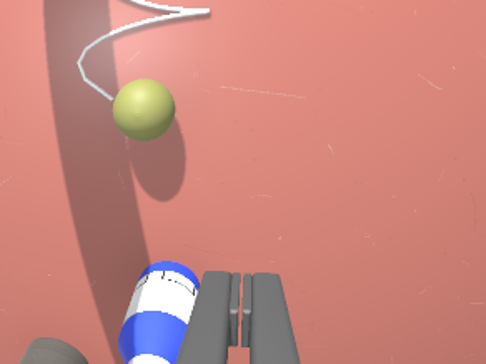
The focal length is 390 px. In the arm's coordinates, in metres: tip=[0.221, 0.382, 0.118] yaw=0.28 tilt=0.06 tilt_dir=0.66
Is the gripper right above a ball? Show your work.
Ball: pixel (143, 110)
Where the gripper would land: (231, 134)
Gap right in the image ≈ -0.052 m
Gap up in the image ≈ 0.022 m
Image right, in the arm's axes = (cos(yaw), sin(yaw)) = (cos(0.28), sin(0.28)) = (0.961, 0.276)
Image up, in the arm's axes = (-sin(yaw), cos(yaw)) = (-0.276, 0.961)
Move = gap right × image right + gap up × image up = -0.052 × (0.961, 0.276) + 0.022 × (-0.276, 0.961) = (-0.056, 0.007) m
Goal = tip + move = (0.221, 0.382) + (-0.056, 0.007) = (0.165, 0.389) m
Distance to move = √((-0.056)² + 0.007²) = 0.056 m
Lined up (within 0.02 m)? 0.056 ≥ 0.02, so no
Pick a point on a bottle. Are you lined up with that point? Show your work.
Bottle: pixel (155, 324)
Where the gripper would land: (231, 134)
Gap right in the image ≈ -0.045 m
Gap up in the image ≈ -0.101 m
Image right, in the arm's axes = (cos(yaw), sin(yaw)) = (cos(0.28), sin(0.28)) = (0.961, 0.276)
Image up, in the arm's axes = (-sin(yaw), cos(yaw)) = (-0.276, 0.961)
Move = gap right × image right + gap up × image up = -0.045 × (0.961, 0.276) + (-0.101) × (-0.276, 0.961) = (-0.015, -0.109) m
Goal = tip + move = (0.221, 0.382) + (-0.015, -0.109) = (0.206, 0.273) m
Distance to move = √((-0.015)² + (-0.109)²) = 0.110 m
Lined up (within 0.02 m)? 0.110 ≥ 0.02, so no
